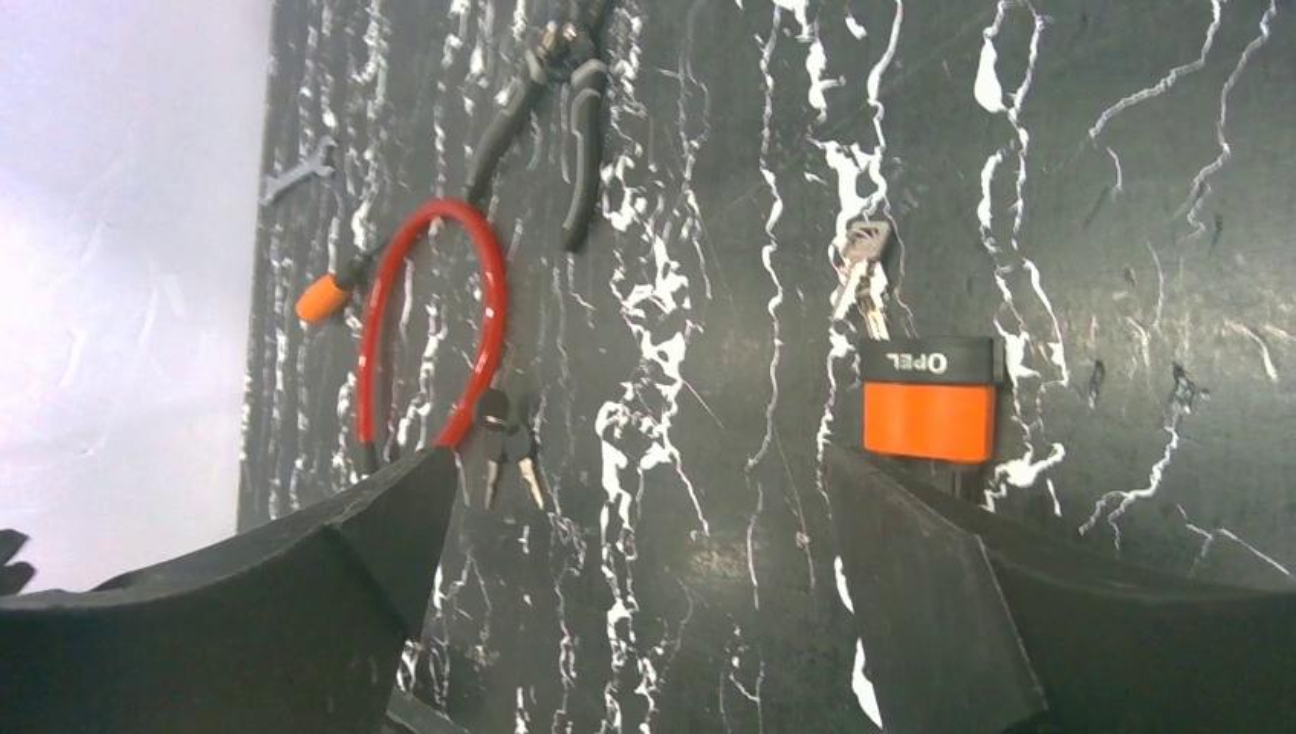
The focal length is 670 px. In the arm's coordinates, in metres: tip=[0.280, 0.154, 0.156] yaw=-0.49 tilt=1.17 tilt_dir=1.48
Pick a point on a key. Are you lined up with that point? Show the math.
Key: at (865, 233)
Going straight down, the gripper lands at: (877, 454)
Error right in the picture ≈ 0.002 m
Error up in the picture ≈ 0.087 m
Picture right, in the arm's axes = (cos(yaw), sin(yaw)) = (cos(-0.49), sin(-0.49)) = (0.882, -0.471)
Picture up, in the arm's axes = (-sin(yaw), cos(yaw)) = (0.471, 0.882)
Move = error right × picture right + error up × picture up = 0.002 × (0.882, -0.471) + 0.087 × (0.471, 0.882) = (0.043, 0.076) m
Target = tip + move = (0.280, 0.154) + (0.043, 0.076) = (0.323, 0.230) m
Distance to move = √(0.043² + 0.076²) = 0.087 m
Lined up (within 0.02 m)? 0.087 ≥ 0.02, so no
